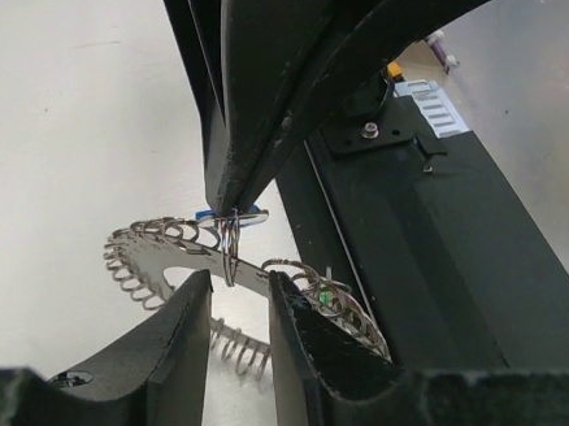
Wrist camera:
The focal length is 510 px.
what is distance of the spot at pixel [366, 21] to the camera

about 94mm

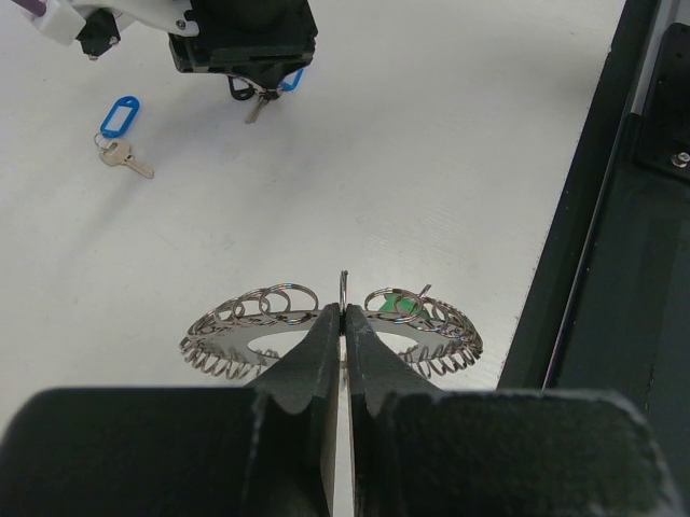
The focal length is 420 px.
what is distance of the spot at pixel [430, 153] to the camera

about 377mm

